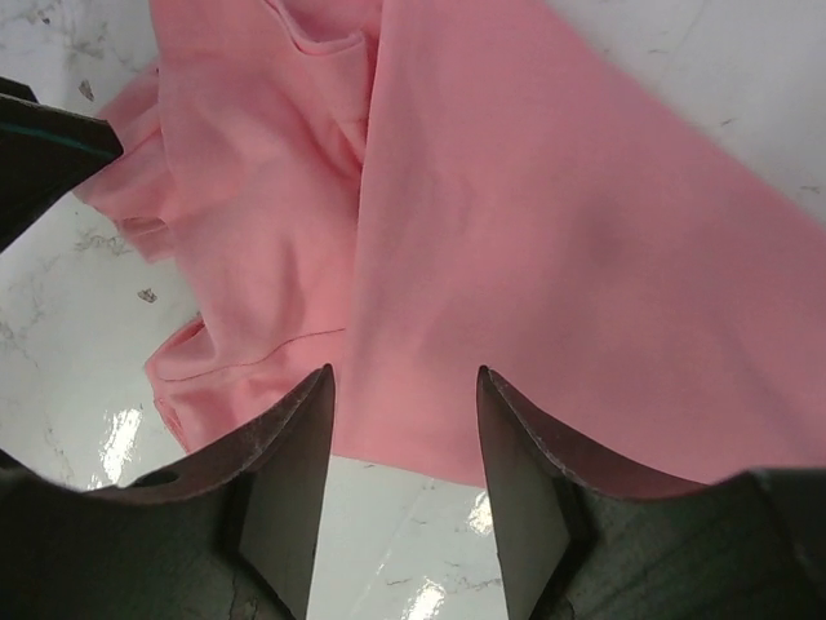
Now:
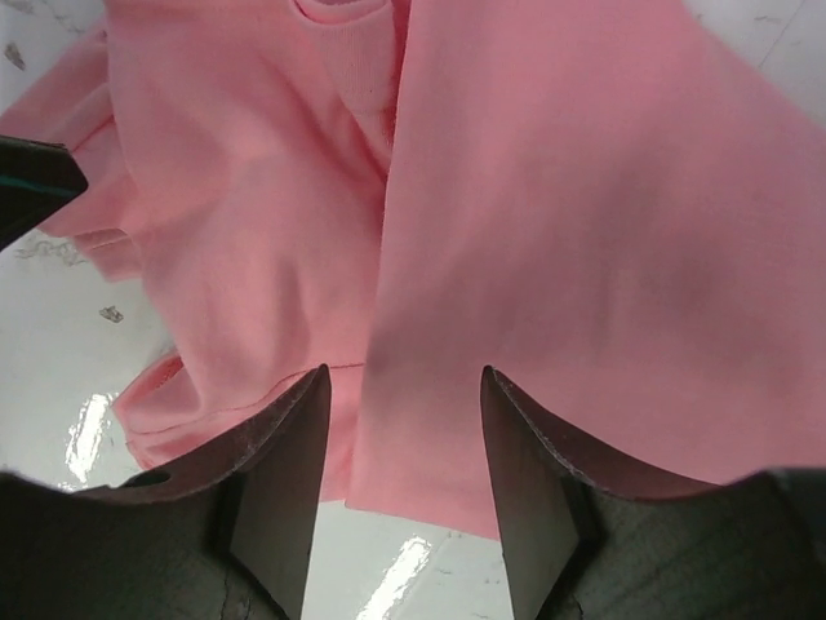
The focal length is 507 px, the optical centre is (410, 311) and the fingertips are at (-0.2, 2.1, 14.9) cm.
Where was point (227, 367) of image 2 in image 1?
[238, 324]
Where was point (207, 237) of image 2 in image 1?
[226, 221]
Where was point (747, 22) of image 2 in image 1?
[644, 54]
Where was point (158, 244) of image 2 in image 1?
[188, 228]
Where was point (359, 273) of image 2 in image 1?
[344, 250]
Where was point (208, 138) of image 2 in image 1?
[230, 145]
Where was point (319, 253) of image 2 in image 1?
[312, 234]
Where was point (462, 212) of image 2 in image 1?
[420, 198]
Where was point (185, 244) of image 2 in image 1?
[209, 227]
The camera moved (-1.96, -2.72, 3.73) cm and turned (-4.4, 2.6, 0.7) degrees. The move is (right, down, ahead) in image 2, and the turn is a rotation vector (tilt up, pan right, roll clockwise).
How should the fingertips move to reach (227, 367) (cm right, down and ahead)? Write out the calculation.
In image 1: (238, 324)
Lens distortion: small
With the camera's turn undone = (238, 324) rotated by (4.4, -2.6, -0.7) degrees = (212, 287)
Disparity in y = 287 − 367 = -80 px
Pixels from centre = 287 − 311 = -24 px
Depth = (focal length × move down − pixels from centre × move ahead) / disparity = (507 × (-2.72) − (-24) × 3.73) / (-80) = (-1379.04 − (-89.52)) / (-80) = -1289.52 / (-80) = 16.1 cm
Right of the camera = (x − centre x) × depth / focal length = (227 − 410) × 16.1 / 507 = -5.8 cm
Down from the camera = (y − centre y) × depth / focal length = (367 − 311) × 16.1 / 507 = 1.8 cm
From the fingertips = (right, down, depth) − fingertips = (-5.8, 1.8, 16.1) − (-0.2, 2.1, 14.9) = (-5.6, -0.3, 1.2) cm
Between the fingers? no
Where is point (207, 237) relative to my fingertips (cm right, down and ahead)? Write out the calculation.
In image 1: (226, 221)
Lens distortion: small
With the camera's turn undone = (226, 221) rotated by (4.4, -2.6, -0.7) degrees = (195, 181)
Disparity in y = 181 − 237 = -56 px
Pixels from centre = 181 − 311 = -130 px
Depth = (focal length × move down − pixels from centre × move ahead) / disparity = (507 × (-2.72) − (-130) × 3.73) / (-56) = (-1379.04 − (-484.9)) / (-56) = -894.14 / (-56) = 16.0 cm
Right of the camera = (x − centre x) × depth / focal length = (207 − 410) × 16.0 / 507 = -6.4 cm
Down from the camera = (y − centre y) × depth / focal length = (237 − 311) × 16.0 / 507 = -2.3 cm
From the fingertips = (right, down, depth) − fingertips = (-6.4, -2.3, 16.0) − (-0.2, 2.1, 14.9) = (-6.2, -4.4, 1.1) cm
Between the fingers? no
